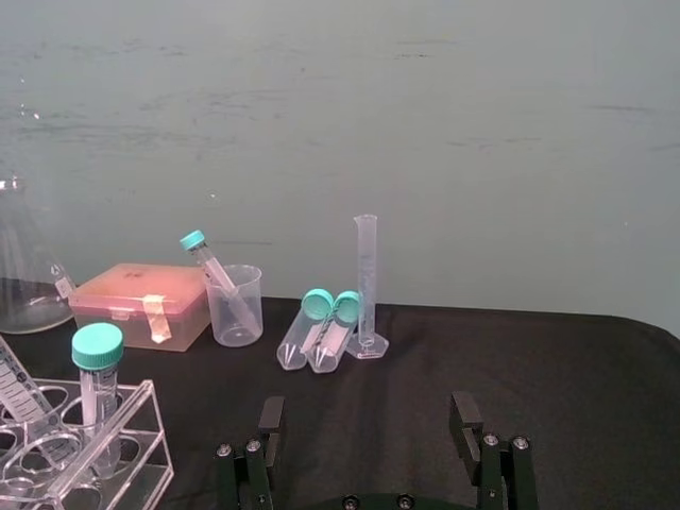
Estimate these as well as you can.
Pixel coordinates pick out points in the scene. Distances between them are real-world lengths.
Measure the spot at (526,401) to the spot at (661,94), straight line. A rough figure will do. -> Approximately 21 in
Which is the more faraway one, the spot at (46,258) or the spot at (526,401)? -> The spot at (46,258)
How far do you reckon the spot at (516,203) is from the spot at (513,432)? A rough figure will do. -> Approximately 18 in
